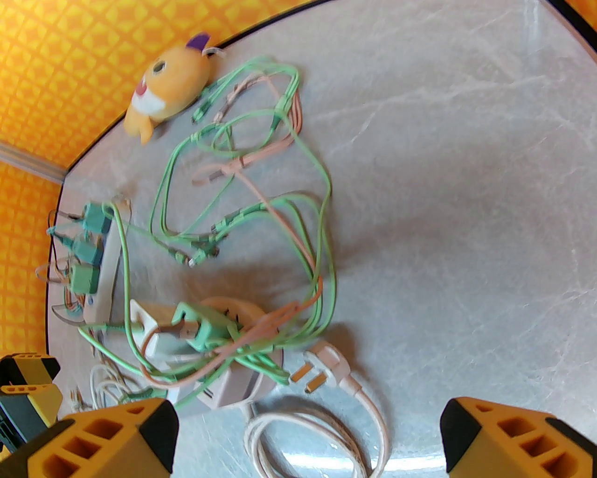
In a mirror-image copy of the picture, is the green plug at <205, 326> farther right than the loose white plug at <322, 369>?
A. no
B. yes
B

Which word wrongly describes where the loose white plug at <322, 369> is relative to the green plug at <205, 326>, left or right?
A. right
B. left
B

